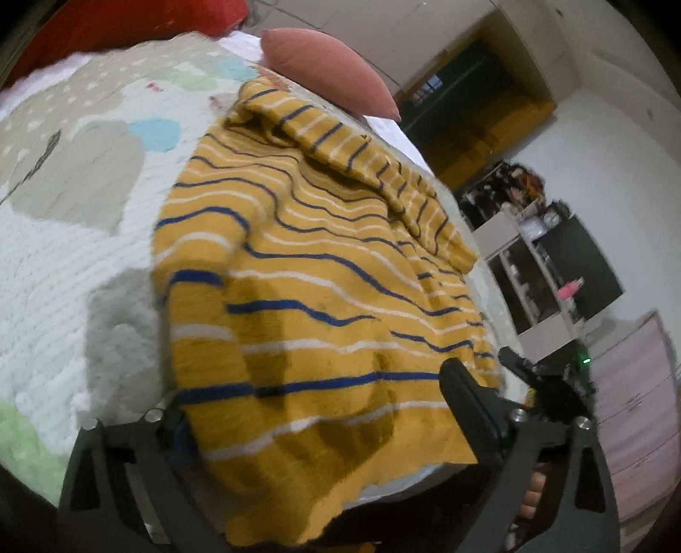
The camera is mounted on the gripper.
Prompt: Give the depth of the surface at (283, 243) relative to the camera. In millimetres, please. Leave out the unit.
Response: 161

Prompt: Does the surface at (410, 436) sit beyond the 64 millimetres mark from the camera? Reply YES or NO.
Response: YES

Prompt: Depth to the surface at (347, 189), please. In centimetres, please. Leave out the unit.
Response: 26.5

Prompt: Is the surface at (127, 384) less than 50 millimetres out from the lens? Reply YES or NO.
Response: NO

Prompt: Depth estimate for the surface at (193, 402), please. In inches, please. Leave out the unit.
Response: 2.8

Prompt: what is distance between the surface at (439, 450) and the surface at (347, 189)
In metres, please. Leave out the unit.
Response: 0.258

